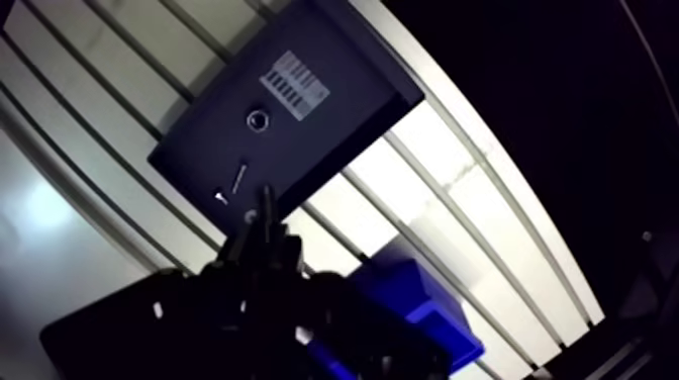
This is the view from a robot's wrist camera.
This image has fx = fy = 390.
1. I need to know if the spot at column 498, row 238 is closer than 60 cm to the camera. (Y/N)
Y
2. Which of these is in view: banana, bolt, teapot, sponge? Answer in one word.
Bolt
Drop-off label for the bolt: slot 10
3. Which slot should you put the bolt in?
Slot 10
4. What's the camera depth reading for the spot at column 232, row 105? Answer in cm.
31.5 cm
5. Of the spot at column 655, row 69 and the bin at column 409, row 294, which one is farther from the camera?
The spot at column 655, row 69
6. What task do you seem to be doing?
Picking small hardware from a tray
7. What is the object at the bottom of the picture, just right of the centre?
It is a blue plastic bin, partly hidden by the dark gripper.
